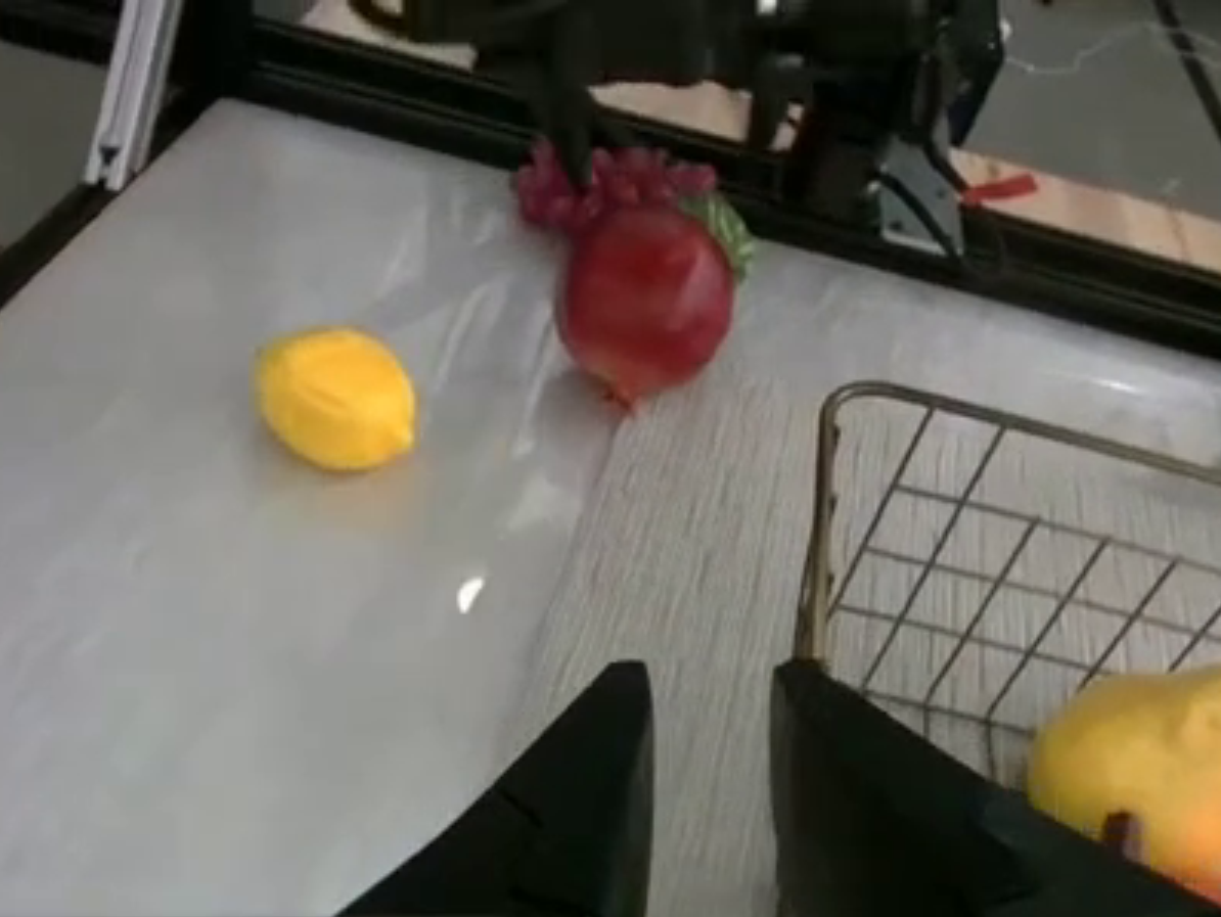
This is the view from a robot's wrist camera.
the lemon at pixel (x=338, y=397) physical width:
6.0 cm
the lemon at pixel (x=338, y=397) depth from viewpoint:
38.0 cm
